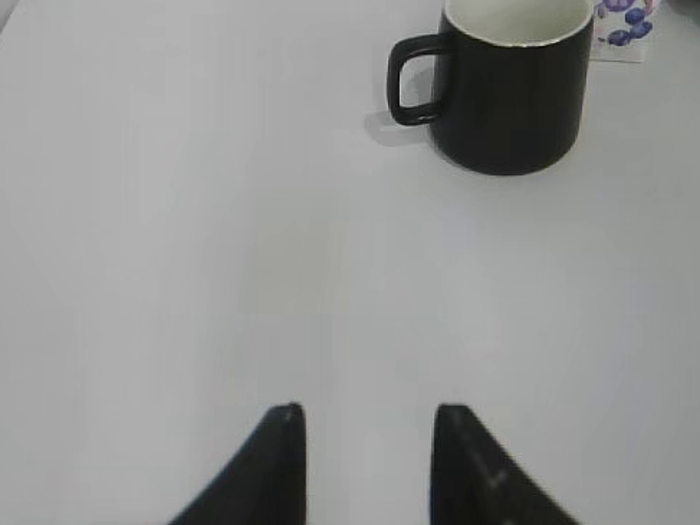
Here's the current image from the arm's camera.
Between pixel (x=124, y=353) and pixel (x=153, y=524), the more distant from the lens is pixel (x=124, y=353).
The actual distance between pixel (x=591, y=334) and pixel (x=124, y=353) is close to 226 mm.
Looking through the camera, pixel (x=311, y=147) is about 446 mm away.
